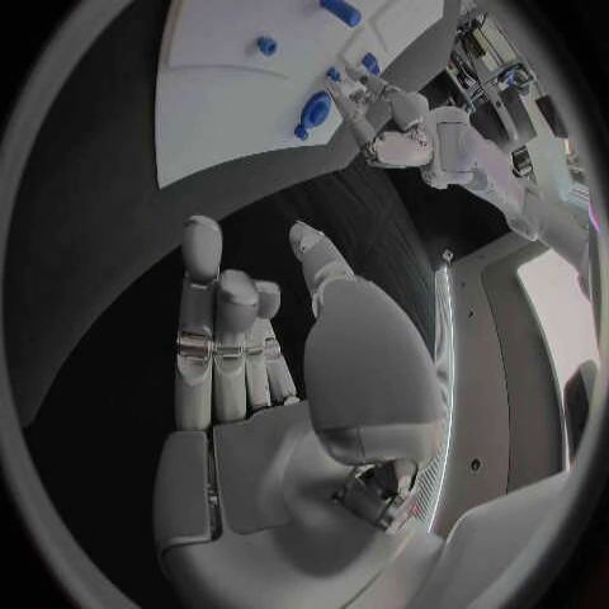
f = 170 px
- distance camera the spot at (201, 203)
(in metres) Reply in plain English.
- From where the picture was taken, the spot at (201, 203) is about 0.24 m away.
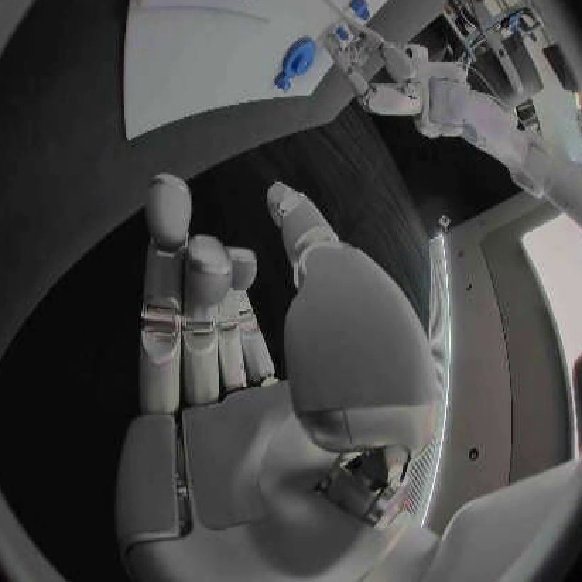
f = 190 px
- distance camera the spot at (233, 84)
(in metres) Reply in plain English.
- From where the picture was taken, the spot at (233, 84) is about 0.18 m away.
